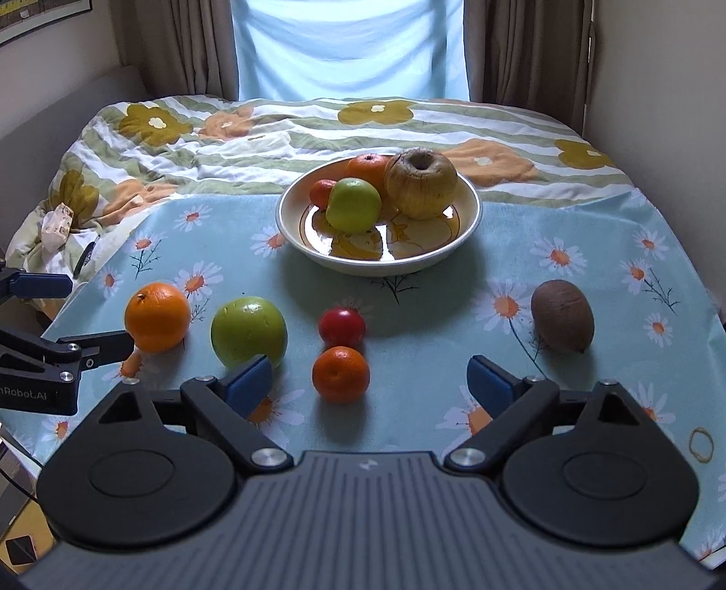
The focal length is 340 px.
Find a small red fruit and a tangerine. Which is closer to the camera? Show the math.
Small red fruit: at (341, 327), depth ≈ 23.1 cm
Tangerine: at (340, 373), depth ≈ 19.8 cm
Depths: 19.8 < 23.1
Closer: tangerine
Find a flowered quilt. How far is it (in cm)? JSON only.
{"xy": [272, 132], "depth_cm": 102.9}
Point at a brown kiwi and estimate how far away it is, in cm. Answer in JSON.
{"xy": [563, 316], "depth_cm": 21.0}
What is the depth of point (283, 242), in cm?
33.5
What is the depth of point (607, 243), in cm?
30.7
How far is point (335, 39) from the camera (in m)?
1.28
